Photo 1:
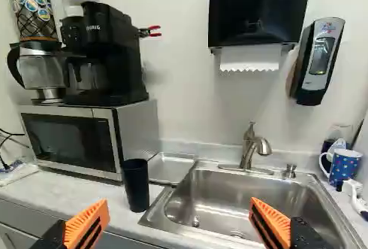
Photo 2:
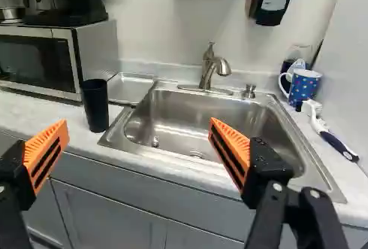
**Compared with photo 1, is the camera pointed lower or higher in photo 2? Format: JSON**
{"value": "lower"}

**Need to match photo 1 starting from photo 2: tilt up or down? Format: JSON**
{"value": "up"}

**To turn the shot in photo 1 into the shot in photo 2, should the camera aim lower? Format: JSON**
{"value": "yes"}

